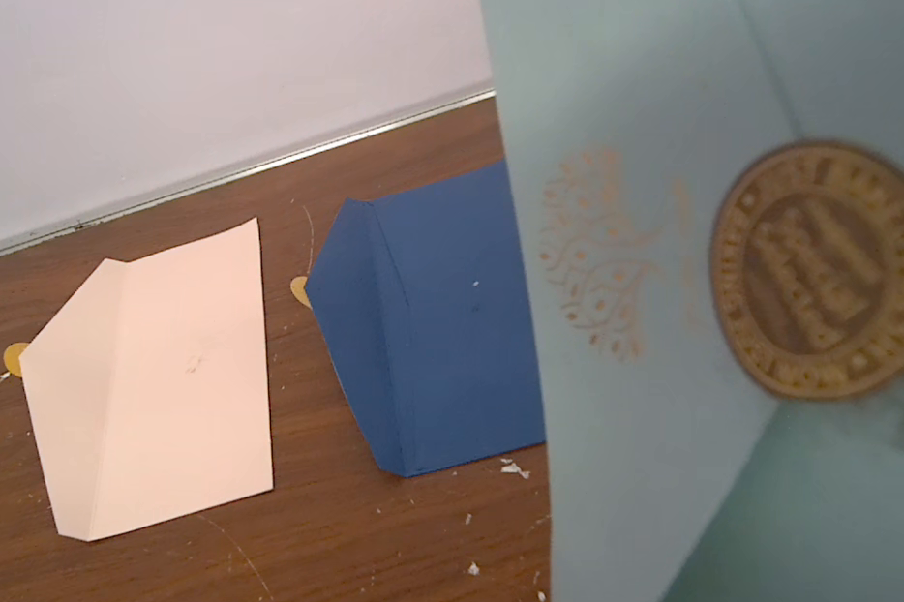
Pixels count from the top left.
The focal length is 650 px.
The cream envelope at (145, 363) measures 0.15 m across.
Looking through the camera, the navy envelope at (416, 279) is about 0.43 m away.
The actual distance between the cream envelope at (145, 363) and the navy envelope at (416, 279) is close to 0.19 m.
